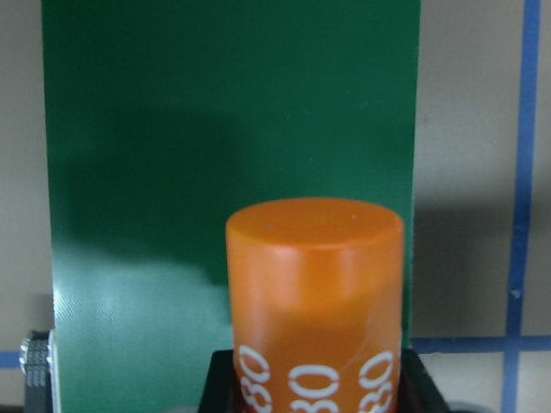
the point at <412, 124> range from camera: 0.202 metres
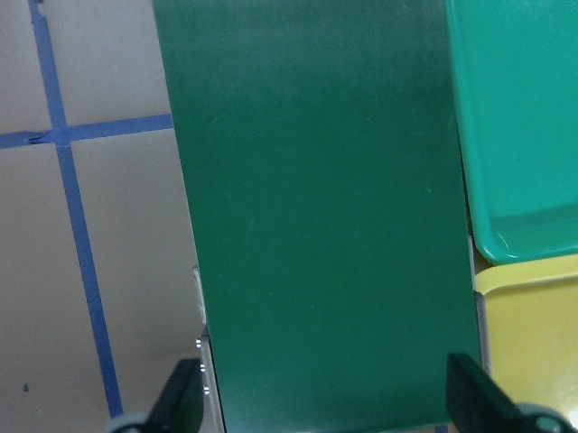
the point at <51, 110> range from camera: 0.285 metres
